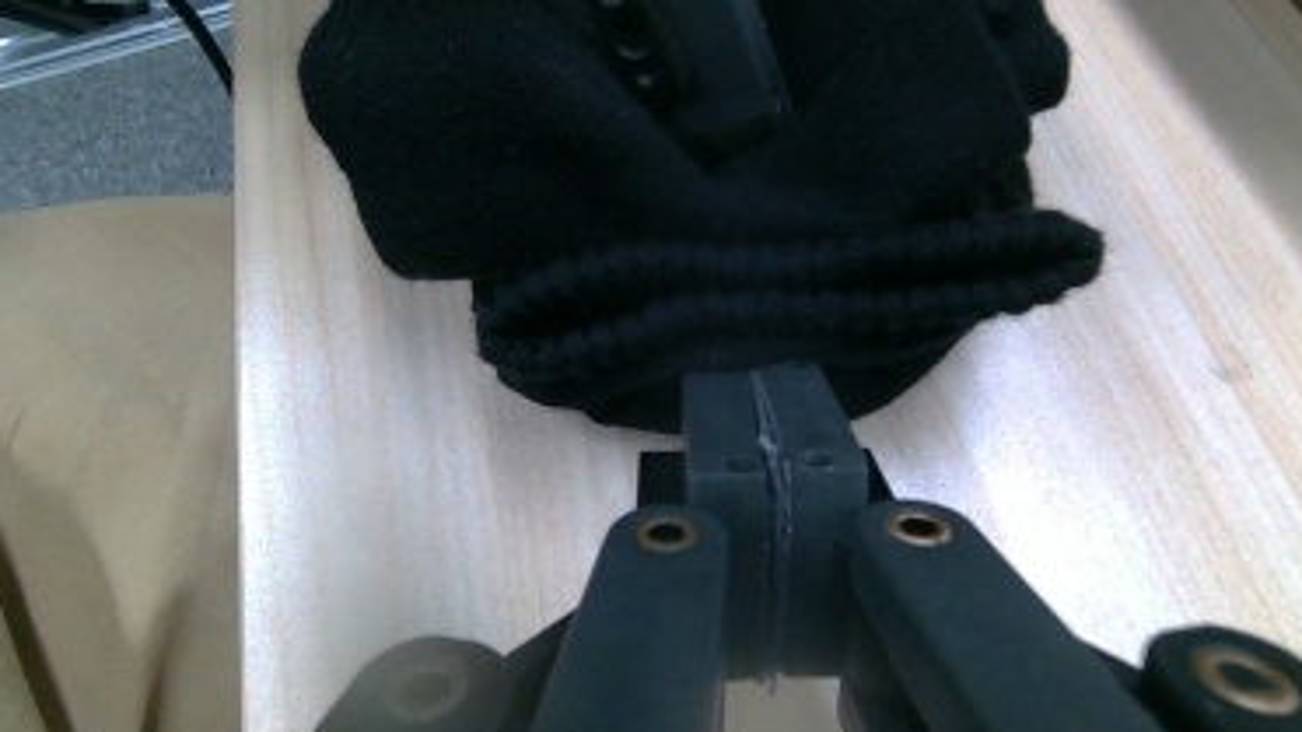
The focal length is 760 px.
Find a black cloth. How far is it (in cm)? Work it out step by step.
Pixel: (831, 250)
Endpoints: (350, 187), (1029, 192)
Span in the image = √((1029 - 350)² + (192 - 187)²) = 679 px
True span ≈ 7.7 cm
Distance = focal length × true span / span in the image = 760 × 7.7 / 679 = 8.6 cm
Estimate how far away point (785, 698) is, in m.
0.099
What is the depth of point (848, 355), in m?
0.089
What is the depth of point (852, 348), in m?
0.089
